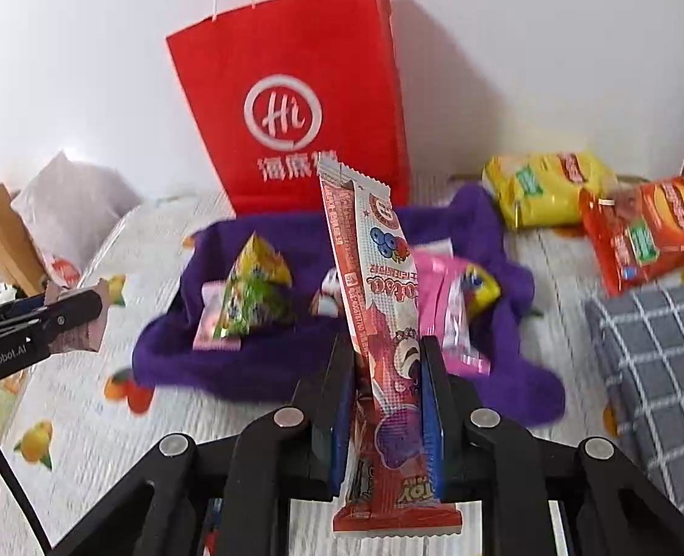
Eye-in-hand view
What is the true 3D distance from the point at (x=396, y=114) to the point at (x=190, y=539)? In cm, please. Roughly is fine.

39 cm

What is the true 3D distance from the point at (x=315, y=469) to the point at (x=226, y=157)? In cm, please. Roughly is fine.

41 cm

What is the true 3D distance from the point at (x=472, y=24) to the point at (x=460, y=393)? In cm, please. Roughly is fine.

44 cm

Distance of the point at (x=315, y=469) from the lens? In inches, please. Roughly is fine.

3 in

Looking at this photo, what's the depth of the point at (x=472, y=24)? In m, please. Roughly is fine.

0.35 m

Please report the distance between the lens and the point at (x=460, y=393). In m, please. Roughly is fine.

0.09 m

